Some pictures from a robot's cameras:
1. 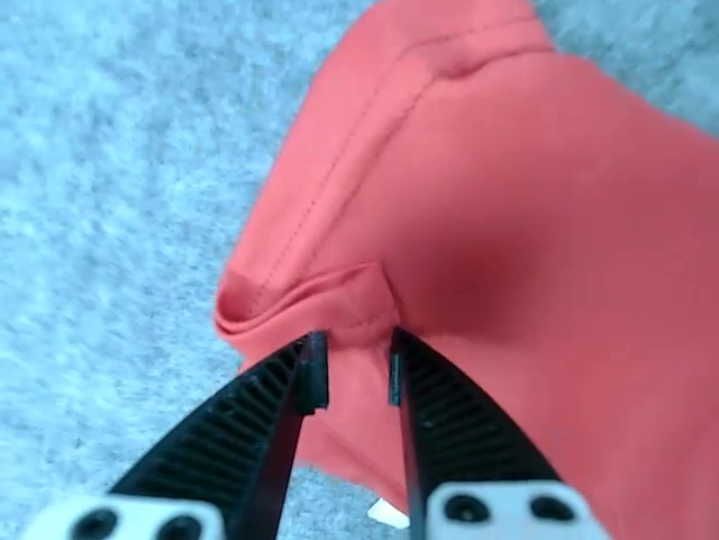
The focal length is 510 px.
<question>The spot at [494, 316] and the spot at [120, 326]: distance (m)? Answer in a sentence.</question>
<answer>The distance is about 0.103 metres.</answer>
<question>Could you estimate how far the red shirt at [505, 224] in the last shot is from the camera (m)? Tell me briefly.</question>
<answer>Looks like 0.121 metres.</answer>
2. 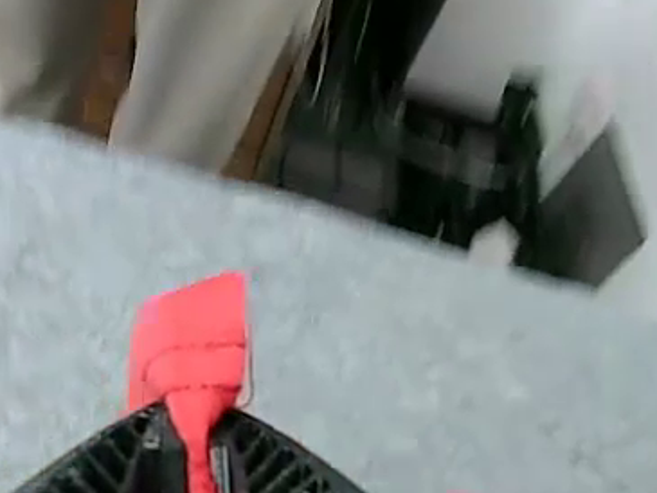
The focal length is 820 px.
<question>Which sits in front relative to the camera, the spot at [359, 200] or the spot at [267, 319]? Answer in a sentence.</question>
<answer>The spot at [267, 319] is the nearer one.</answer>
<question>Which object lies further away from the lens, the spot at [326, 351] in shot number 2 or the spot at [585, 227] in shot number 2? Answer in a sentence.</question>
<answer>My answer is the spot at [585, 227] in shot number 2.</answer>
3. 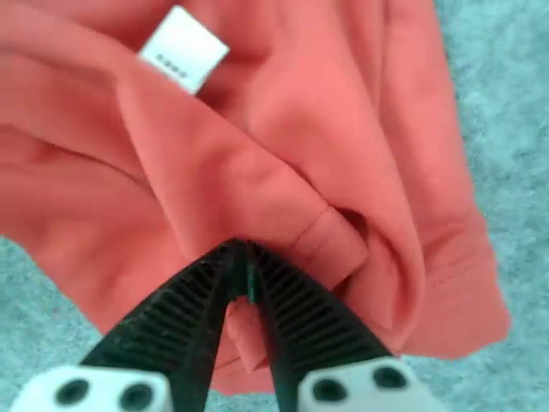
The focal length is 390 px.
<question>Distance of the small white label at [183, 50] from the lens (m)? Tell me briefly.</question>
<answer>Around 0.109 metres.</answer>
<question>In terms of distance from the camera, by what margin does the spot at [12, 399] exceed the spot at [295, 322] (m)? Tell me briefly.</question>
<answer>by 0.115 metres</answer>
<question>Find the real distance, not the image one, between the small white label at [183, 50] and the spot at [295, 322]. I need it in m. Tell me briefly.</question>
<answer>Roughly 0.078 metres.</answer>
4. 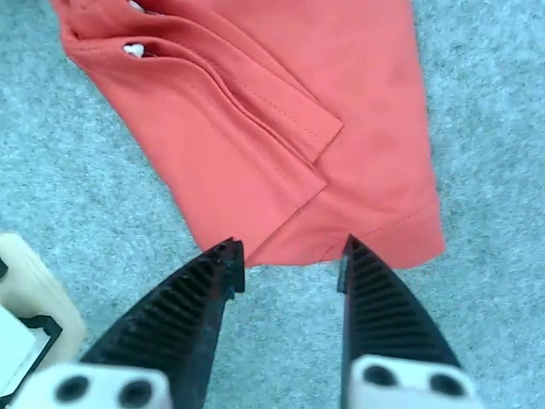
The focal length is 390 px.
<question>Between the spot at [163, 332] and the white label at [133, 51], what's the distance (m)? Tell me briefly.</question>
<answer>Around 0.124 metres, point to point.</answer>
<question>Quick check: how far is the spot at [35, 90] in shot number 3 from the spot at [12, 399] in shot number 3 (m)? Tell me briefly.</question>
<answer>Straight line: 0.180 metres.</answer>
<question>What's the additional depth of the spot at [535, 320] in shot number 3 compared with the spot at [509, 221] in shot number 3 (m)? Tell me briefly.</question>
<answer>Estimated 0.022 metres.</answer>
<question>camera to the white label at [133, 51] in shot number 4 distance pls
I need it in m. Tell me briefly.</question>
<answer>Looks like 0.165 metres.</answer>
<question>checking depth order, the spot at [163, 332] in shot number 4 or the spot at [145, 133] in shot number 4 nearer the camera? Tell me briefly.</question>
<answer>Looks like the spot at [163, 332] in shot number 4.</answer>
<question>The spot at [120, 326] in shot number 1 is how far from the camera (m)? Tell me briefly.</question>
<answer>Roughly 0.145 metres.</answer>
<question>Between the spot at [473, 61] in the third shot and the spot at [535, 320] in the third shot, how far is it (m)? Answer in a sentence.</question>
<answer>It's about 0.117 metres.</answer>
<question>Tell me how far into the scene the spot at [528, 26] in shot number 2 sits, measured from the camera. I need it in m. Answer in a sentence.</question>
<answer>It's about 1.356 metres away.</answer>
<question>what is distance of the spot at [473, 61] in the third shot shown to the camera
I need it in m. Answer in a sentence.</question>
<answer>That's 0.119 metres.</answer>
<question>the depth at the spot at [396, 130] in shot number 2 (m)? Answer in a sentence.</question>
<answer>Its depth is about 1.486 metres.</answer>
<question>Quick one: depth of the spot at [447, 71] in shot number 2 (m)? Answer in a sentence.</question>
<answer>It's about 1.429 metres away.</answer>
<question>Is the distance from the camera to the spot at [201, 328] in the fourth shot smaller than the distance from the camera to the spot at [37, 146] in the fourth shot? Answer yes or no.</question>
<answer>Yes.</answer>
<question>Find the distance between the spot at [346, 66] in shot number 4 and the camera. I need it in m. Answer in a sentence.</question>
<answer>Its depth is about 0.177 metres.</answer>
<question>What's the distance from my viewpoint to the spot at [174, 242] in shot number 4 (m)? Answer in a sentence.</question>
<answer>The camera is 0.223 metres from the spot at [174, 242] in shot number 4.</answer>
